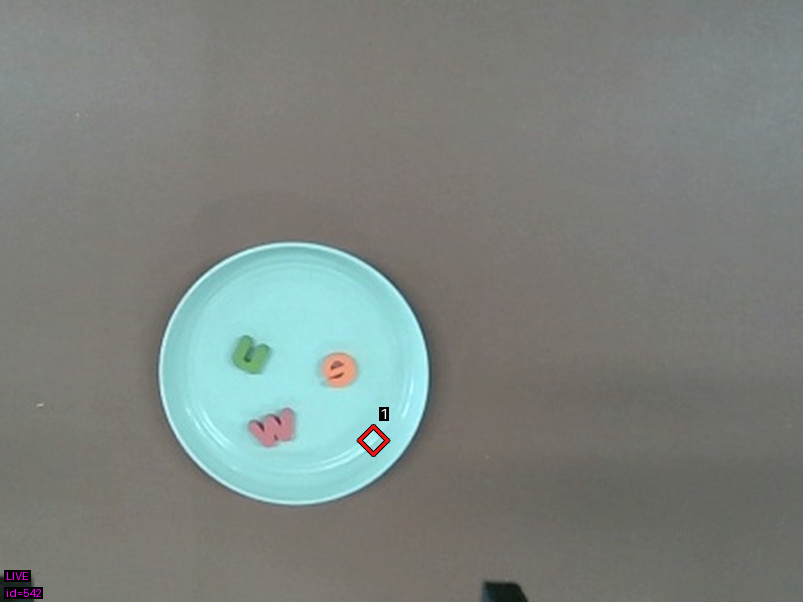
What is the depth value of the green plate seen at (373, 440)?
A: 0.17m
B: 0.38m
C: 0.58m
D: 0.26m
C
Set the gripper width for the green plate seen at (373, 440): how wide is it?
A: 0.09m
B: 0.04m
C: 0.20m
C
